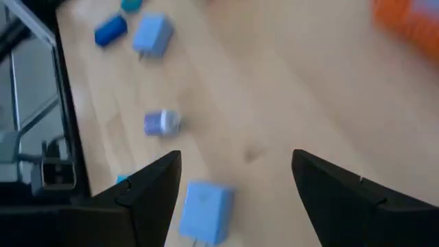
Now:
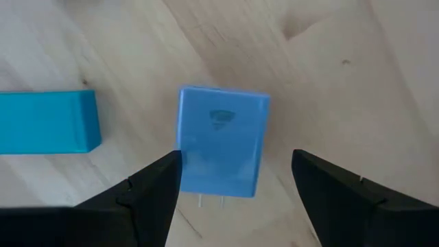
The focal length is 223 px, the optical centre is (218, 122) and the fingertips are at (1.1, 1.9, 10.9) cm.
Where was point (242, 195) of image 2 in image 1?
[211, 241]
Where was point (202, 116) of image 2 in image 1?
[196, 197]
